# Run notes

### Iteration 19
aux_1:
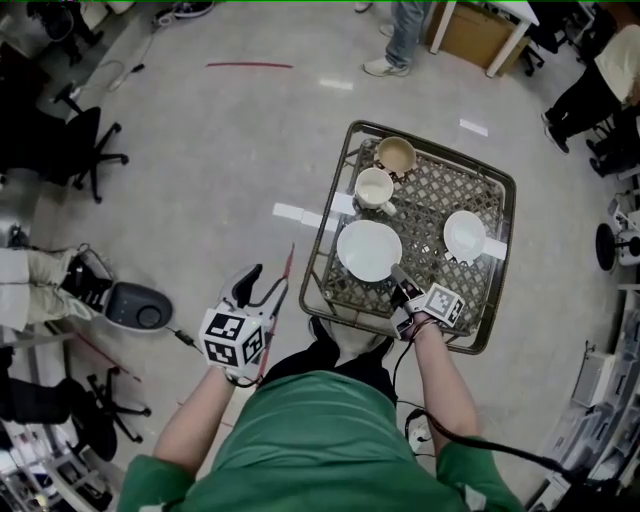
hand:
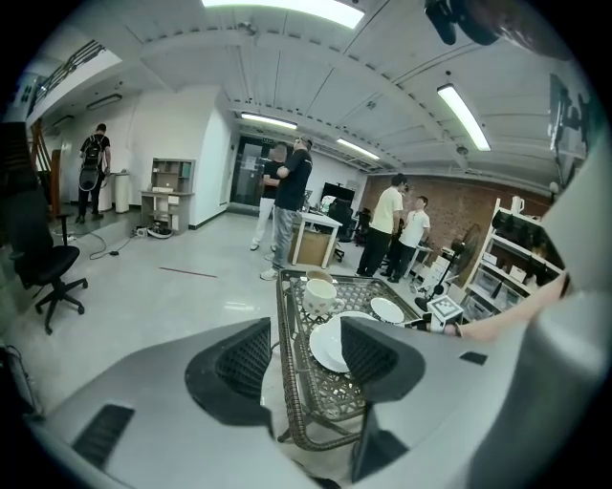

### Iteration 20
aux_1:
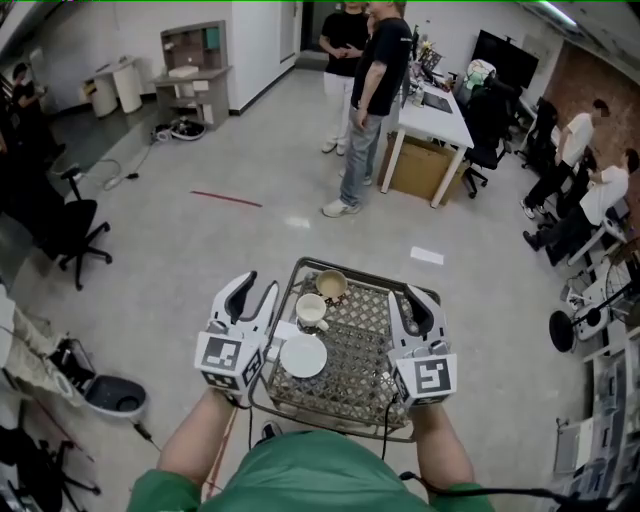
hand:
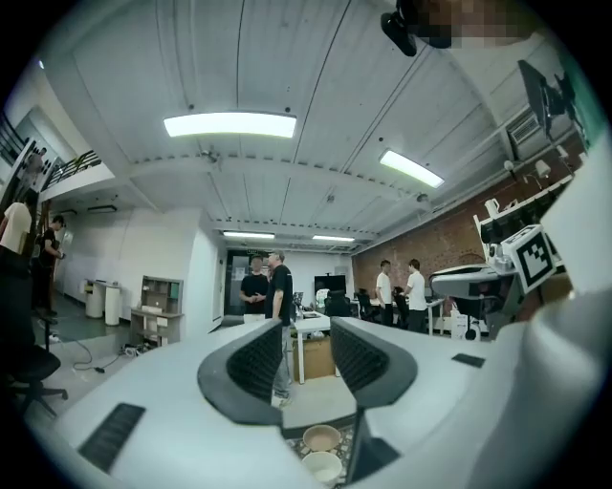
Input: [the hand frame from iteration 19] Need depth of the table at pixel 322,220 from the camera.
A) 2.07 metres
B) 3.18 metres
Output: A
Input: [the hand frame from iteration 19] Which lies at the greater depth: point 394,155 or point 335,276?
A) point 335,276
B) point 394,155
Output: B
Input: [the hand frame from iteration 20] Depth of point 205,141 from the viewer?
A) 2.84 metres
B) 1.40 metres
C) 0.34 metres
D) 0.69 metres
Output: B
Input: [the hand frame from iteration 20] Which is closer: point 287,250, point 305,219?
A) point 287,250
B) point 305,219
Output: B
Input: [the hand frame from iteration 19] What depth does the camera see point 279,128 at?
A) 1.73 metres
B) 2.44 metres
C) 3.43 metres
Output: C
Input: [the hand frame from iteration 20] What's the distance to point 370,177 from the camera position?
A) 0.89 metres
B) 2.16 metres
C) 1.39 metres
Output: B
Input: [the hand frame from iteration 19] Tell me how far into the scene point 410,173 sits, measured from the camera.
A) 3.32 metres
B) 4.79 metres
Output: A
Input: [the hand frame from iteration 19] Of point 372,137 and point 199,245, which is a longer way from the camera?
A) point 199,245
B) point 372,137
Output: B
